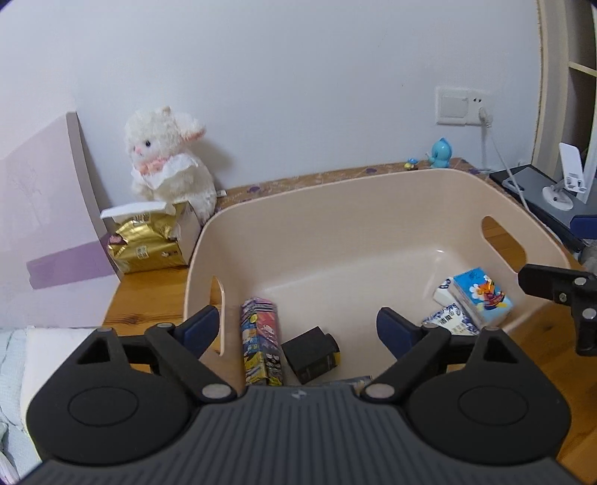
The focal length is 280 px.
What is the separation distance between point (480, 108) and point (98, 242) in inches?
36.78

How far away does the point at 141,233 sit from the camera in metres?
0.382

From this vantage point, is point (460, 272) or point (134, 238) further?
point (134, 238)

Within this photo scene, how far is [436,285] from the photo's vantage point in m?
0.297

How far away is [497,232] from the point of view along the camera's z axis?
0.356 m

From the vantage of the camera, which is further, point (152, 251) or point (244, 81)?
point (244, 81)

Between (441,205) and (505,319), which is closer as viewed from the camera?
(505,319)

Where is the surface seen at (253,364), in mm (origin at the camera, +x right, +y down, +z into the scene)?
(-40, 106, 225)

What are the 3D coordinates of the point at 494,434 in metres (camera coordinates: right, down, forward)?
(0.041, 0.040, 0.036)

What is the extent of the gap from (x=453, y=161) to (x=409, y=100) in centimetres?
18.5

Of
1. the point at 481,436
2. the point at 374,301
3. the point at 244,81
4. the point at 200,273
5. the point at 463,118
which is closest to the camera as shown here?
the point at 481,436

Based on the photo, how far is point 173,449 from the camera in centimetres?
3.8

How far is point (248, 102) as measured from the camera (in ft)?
1.574

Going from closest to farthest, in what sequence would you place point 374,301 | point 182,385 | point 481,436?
1. point 481,436
2. point 182,385
3. point 374,301

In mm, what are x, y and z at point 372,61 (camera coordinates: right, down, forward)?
(144, -356, 450)

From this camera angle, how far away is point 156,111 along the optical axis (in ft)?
1.287

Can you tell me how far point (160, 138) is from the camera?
40.0 cm

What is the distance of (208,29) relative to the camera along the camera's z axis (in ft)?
1.239

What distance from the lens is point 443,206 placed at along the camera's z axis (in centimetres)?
30.4

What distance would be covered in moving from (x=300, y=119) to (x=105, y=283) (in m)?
0.582

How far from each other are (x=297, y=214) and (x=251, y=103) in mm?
318

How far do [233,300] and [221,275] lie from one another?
0.030m

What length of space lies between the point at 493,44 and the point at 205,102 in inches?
26.60
